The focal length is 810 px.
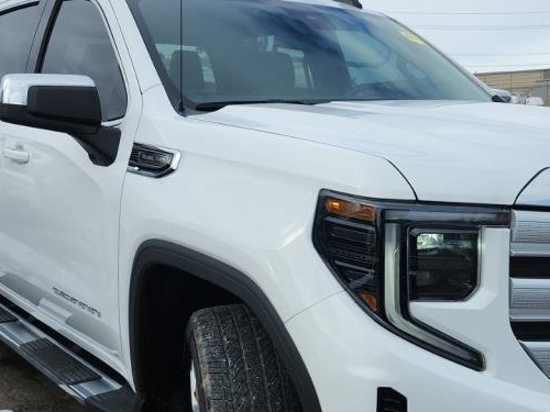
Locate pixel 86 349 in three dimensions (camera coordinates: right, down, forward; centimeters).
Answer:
(-74, 57, 326)

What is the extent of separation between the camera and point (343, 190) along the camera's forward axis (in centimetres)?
180

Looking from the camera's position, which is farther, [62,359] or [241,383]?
[62,359]

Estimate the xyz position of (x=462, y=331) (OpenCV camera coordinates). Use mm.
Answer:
(406, 270, 1707)

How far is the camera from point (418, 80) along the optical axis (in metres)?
3.40

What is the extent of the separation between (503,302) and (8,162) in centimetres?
252

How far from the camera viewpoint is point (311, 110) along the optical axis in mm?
2509

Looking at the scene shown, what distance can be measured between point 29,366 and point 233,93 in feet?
8.13

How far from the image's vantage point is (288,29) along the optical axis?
332cm

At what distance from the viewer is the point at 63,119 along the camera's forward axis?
2.63 m

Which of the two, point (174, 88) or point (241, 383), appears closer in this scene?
point (241, 383)

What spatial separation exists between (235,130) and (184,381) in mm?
966

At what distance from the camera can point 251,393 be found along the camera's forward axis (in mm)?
2058

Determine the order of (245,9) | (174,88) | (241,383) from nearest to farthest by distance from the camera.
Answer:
1. (241,383)
2. (174,88)
3. (245,9)

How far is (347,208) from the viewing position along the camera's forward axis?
5.88 ft

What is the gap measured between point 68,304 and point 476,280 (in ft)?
6.36

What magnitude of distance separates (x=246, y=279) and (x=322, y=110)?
74 centimetres

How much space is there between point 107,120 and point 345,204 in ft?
4.45

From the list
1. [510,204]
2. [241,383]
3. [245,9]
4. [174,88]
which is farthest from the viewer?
[245,9]

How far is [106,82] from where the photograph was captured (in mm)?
3047

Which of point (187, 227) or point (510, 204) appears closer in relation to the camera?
point (510, 204)

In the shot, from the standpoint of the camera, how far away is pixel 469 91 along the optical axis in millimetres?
3470

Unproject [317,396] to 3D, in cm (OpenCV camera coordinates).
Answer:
(10, 44, 182)
